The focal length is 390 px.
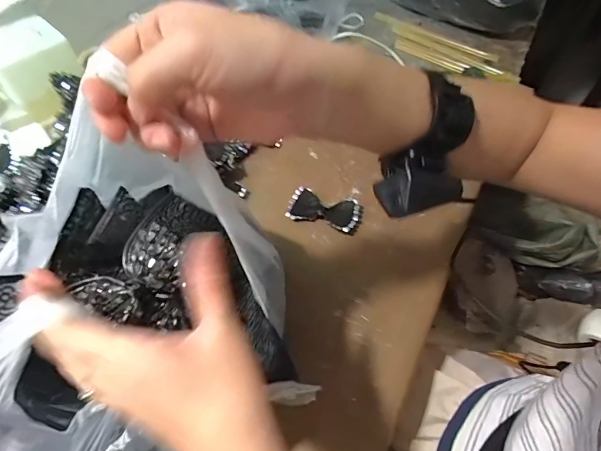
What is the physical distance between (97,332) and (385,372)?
1.036 ft

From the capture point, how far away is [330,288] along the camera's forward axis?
1.563 feet

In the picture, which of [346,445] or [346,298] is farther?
[346,298]

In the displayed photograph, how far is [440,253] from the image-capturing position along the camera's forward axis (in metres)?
0.476

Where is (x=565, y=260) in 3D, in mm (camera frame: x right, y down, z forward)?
(758, 102, 1102)

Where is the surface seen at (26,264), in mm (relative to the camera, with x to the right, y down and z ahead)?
(-213, 31, 299)

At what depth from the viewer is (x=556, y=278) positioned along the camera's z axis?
1100 mm

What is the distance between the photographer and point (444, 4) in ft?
2.544

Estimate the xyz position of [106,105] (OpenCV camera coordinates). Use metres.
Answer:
(-0.097, -0.060, 0.197)

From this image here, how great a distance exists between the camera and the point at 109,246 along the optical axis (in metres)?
0.351

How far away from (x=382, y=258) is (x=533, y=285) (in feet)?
2.933

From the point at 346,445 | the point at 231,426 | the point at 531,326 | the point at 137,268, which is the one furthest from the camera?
the point at 531,326

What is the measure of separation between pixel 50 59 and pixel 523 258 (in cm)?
123.1

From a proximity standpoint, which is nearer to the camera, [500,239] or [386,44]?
[386,44]

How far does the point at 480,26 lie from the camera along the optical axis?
772 mm

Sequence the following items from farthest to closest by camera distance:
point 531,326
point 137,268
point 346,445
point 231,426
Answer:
point 531,326
point 346,445
point 137,268
point 231,426

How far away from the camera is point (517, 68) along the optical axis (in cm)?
72.7

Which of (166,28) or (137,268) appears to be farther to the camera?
(137,268)

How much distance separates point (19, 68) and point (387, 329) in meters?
0.639

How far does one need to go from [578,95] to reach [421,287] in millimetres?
1568

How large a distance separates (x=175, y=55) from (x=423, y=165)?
173 millimetres

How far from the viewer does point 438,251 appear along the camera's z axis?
48.0 centimetres

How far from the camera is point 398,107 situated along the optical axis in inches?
9.60
